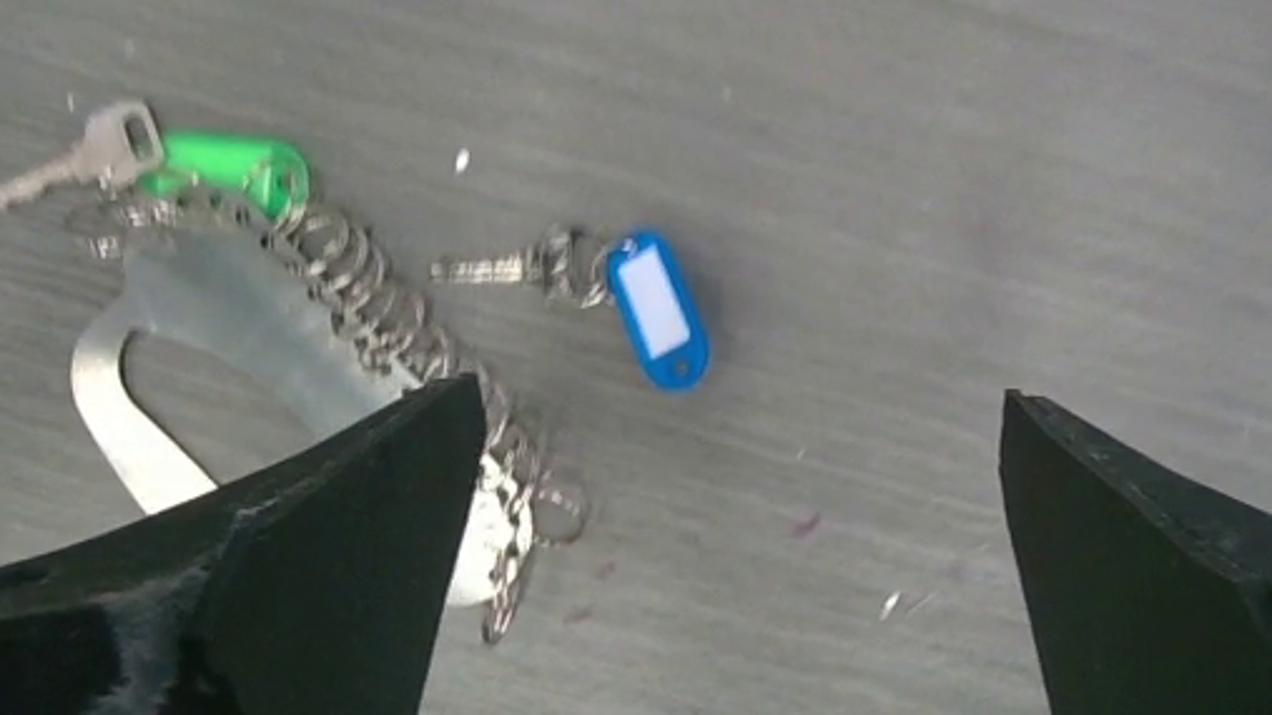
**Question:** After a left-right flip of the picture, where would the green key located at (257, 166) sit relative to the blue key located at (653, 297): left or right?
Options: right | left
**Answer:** right

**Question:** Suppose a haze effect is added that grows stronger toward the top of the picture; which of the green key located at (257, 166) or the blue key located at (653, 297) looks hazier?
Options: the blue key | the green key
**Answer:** the green key

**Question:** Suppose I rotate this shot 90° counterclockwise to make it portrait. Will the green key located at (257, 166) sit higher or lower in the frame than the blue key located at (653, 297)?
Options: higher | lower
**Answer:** lower

